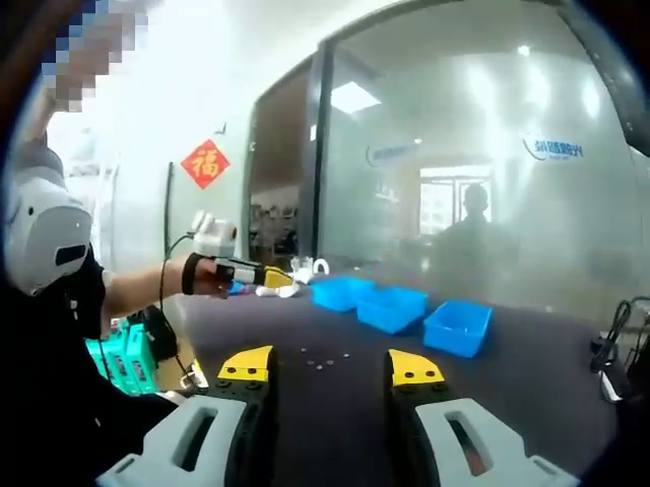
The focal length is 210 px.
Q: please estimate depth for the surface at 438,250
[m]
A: 0.685 m
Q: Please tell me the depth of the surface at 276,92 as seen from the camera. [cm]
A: 141.5 cm
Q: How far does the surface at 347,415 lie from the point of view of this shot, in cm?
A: 20.2 cm
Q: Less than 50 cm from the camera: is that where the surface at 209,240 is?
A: Yes
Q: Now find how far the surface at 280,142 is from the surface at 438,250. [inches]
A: 51.1 in
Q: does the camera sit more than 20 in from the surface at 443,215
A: Yes
